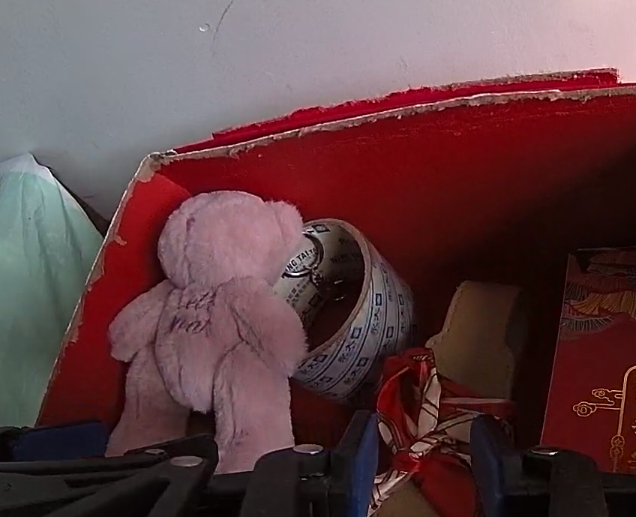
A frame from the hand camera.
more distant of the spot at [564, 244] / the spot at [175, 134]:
the spot at [175, 134]
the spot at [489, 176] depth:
8.6 inches
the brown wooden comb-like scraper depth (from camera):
not in this picture
